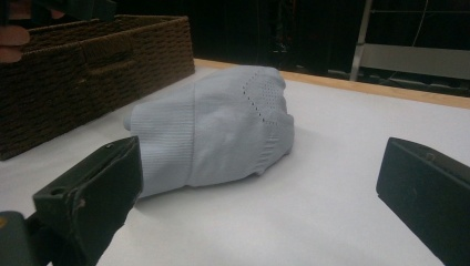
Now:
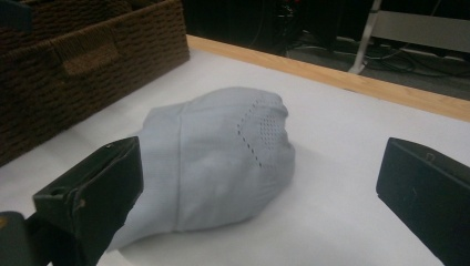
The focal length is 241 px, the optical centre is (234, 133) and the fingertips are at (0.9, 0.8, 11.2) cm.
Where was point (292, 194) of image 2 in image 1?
[292, 161]
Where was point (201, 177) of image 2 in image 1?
[212, 126]
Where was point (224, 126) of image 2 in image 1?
[231, 87]
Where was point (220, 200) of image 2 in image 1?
[229, 147]
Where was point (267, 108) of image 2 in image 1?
[267, 76]
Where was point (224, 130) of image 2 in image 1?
[231, 90]
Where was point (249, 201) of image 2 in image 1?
[255, 153]
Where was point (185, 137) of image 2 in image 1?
[199, 94]
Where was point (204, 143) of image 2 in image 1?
[215, 99]
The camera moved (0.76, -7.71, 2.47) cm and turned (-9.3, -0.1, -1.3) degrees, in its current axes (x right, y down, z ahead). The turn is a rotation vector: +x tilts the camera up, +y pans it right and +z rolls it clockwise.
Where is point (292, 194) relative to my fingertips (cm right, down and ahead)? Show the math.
Same point in image 1: (292, 161)
Lens distortion: small
Corrected for the turn = (292, 161) rotated by (9.3, 0.1, 1.3) degrees = (292, 123)
Shift in y = 123 − 194 = -71 px
Pixels from centre = 123 − 133 = -10 px
Depth = (focal length × move down − pixels from centre × move ahead) / shift = (241 × (-7.71) − (-10) × 2.47) / (-71) = (-1858.11 − (-24.7)) / (-71) = -1833.41 / (-71) = 25.8 cm
Right of the camera = (x − centre x) × depth / focal length = (292 − 234) × 25.8 / 241 = 6.2 cm
Down from the camera = (y − centre y) × depth / focal length = (194 − 133) × 25.8 / 241 = 6.5 cm
From the fingertips = (right, down, depth) − fingertips = (6.2, 6.5, 25.8) − (0.9, 0.8, 11.2) = (5.3, 5.7, 14.6) cm
Between the fingers? no
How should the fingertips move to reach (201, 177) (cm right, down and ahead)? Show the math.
Same point in image 1: (212, 126)
Lens distortion: small
Corrected for the turn = (212, 126) rotated by (9.3, 0.1, 1.3) degrees = (213, 86)
Shift in y = 86 − 177 = -91 px
Pixels from centre = 86 − 133 = -47 px
Depth = (focal length × move down − pixels from centre × move ahead) / shift = (241 × (-7.71) − (-47) × 2.47) / (-91) = (-1858.11 − (-116.09)) / (-91) = -1742.02 / (-91) = 19.1 cm
Right of the camera = (x − centre x) × depth / focal length = (201 − 234) × 19.1 / 241 = -2.6 cm
Down from the camera = (y − centre y) × depth / focal length = (177 − 133) × 19.1 / 241 = 3.5 cm
From the fingertips = (right, down, depth) − fingertips = (-2.6, 3.5, 19.1) − (0.9, 0.8, 11.2) = (-3.5, 2.7, 7.9) cm
Between the fingers? no
